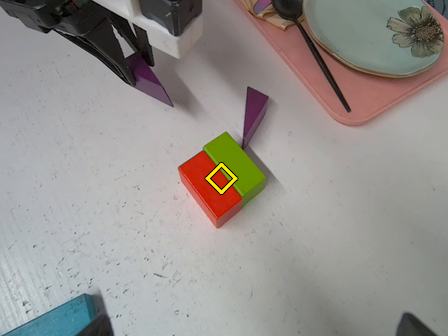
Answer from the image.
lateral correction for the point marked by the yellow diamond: left
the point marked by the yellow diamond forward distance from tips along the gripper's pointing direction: 16.3 centimeters
